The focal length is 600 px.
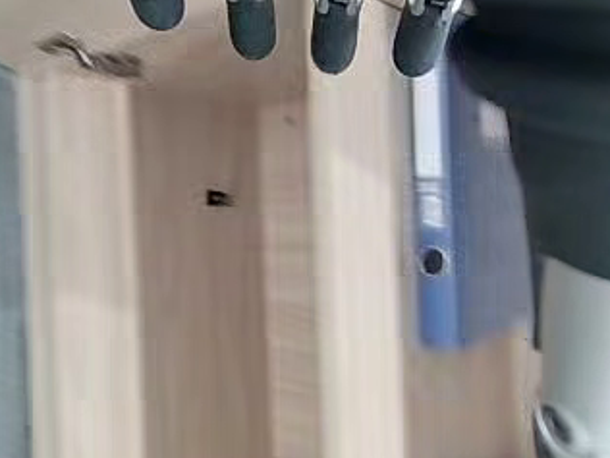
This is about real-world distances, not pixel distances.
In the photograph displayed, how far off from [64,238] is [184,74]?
20.6cm

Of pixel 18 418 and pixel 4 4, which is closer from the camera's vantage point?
pixel 4 4

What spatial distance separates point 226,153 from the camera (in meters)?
0.742

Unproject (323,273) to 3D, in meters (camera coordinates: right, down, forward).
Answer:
(0.011, 0.028, 0.385)

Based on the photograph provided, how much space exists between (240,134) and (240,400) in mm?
334

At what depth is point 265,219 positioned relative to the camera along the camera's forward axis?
793mm

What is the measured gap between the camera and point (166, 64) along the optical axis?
1.902 feet

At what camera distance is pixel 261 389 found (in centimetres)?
78.3

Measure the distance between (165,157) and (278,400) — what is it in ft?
1.136

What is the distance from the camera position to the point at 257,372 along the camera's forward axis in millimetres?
780

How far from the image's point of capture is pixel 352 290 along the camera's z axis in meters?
0.406

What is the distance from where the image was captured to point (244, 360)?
0.762m

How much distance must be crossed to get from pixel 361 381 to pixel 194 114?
0.414m

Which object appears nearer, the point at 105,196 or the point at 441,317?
the point at 441,317

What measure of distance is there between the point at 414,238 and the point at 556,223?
0.405 metres

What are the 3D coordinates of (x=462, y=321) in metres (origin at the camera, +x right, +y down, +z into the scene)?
(0.117, 0.069, 0.457)

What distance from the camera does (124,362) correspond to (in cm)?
64.1

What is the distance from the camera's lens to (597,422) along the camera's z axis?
70mm

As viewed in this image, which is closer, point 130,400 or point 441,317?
point 441,317

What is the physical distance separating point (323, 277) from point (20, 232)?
1.213ft

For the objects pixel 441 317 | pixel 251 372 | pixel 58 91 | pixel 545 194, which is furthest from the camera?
pixel 251 372

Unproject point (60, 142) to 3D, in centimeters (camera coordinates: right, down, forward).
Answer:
(-24.5, -8.7, 59.7)

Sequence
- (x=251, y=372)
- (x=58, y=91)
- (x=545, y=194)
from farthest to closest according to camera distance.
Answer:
(x=251, y=372)
(x=58, y=91)
(x=545, y=194)
